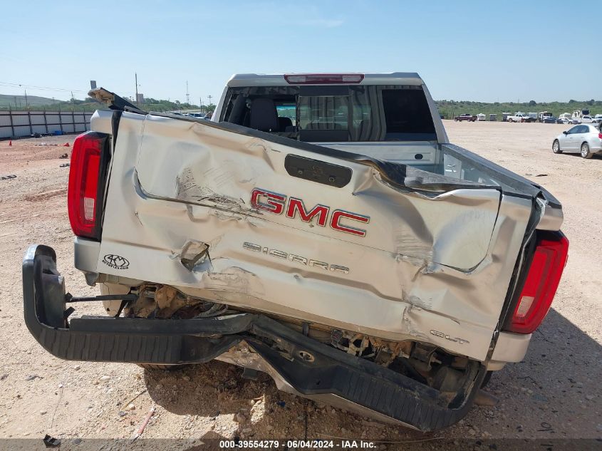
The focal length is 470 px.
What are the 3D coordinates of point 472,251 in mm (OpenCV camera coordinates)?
(839, 125, 2275)

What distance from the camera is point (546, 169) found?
16.8 meters

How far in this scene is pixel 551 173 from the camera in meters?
15.9

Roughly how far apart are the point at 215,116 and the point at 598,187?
41.4 ft

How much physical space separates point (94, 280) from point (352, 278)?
55.9 inches

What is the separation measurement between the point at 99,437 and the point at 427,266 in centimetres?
237

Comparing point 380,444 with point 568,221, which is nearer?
point 380,444

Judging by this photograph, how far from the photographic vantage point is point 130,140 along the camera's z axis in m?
2.44

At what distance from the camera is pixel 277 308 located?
2545mm

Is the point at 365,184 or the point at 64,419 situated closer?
the point at 365,184

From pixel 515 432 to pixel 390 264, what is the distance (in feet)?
5.98

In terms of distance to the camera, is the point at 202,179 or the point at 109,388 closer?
the point at 202,179

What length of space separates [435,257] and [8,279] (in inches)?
208

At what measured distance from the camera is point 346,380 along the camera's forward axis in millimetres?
2428

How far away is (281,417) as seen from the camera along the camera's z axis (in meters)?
3.26

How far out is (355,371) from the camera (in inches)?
96.9

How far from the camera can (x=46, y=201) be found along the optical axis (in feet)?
33.1

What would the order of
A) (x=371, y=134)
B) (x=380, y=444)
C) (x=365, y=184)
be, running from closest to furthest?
(x=365, y=184) → (x=380, y=444) → (x=371, y=134)

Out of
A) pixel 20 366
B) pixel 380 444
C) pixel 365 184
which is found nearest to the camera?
pixel 365 184

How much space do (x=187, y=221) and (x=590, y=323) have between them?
453 centimetres

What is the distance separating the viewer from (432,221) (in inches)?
90.9

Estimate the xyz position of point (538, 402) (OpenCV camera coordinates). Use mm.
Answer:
(1813, 1356, 3559)

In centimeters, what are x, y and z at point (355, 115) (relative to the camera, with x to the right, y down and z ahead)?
(56, -112, 475)
